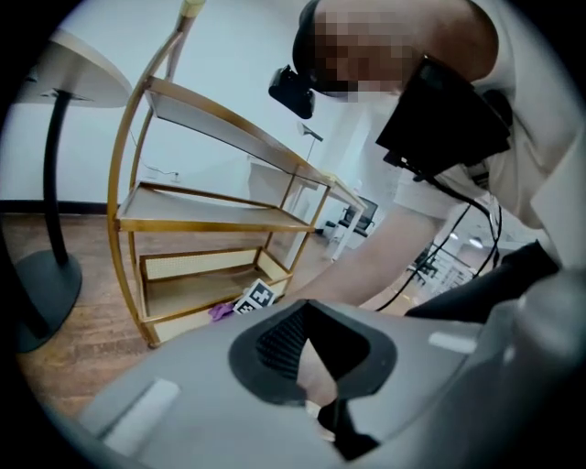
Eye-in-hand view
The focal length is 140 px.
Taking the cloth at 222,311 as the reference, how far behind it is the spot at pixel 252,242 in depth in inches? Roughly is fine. 33
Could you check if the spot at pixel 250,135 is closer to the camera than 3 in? No
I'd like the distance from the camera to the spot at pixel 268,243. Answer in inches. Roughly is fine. 31
